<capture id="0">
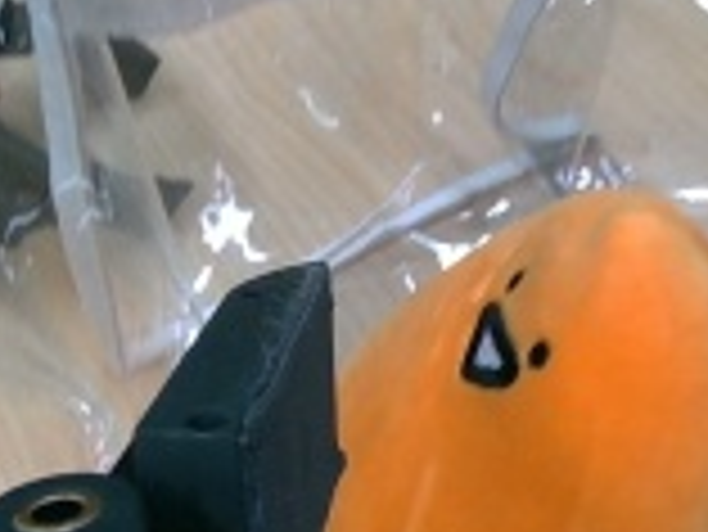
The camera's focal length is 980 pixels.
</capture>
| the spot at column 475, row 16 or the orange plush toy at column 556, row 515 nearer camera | The orange plush toy at column 556, row 515 |
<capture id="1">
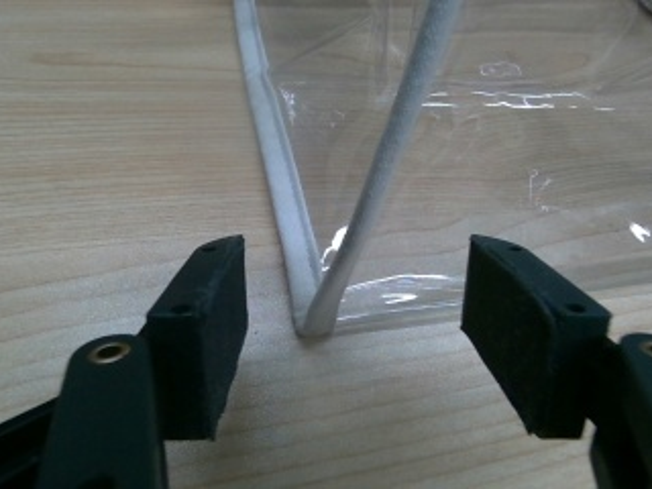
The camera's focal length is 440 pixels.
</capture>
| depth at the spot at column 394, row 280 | 19.7 centimeters |
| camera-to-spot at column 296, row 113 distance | 26.1 centimeters |
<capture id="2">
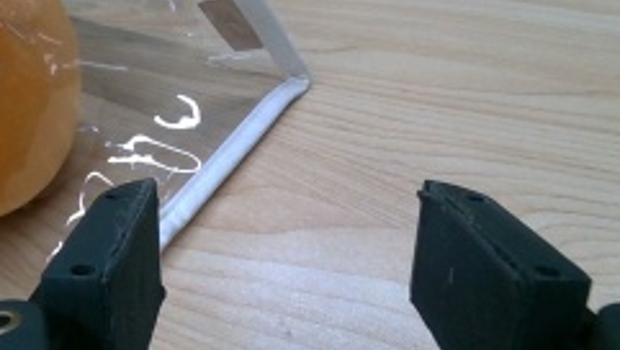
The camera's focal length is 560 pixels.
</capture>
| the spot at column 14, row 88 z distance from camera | 19.0 centimeters |
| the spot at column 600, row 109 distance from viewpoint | 23.4 centimeters |
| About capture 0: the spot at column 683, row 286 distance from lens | 18.1 centimeters |
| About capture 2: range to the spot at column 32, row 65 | 19.7 centimeters |
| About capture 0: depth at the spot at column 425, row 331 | 21.9 centimeters |
